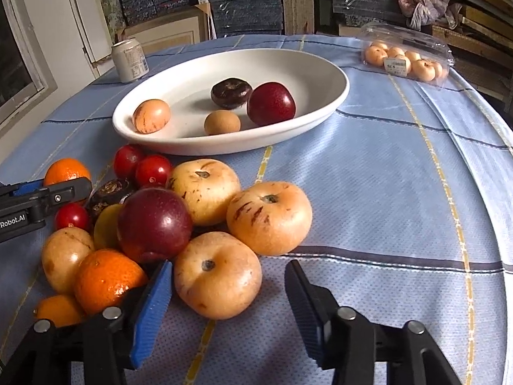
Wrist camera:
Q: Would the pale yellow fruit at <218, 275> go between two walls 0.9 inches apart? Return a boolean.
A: false
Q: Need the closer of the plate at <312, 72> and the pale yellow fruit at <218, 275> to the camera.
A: That would be the pale yellow fruit.
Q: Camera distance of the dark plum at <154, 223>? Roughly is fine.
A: That's 4 inches.
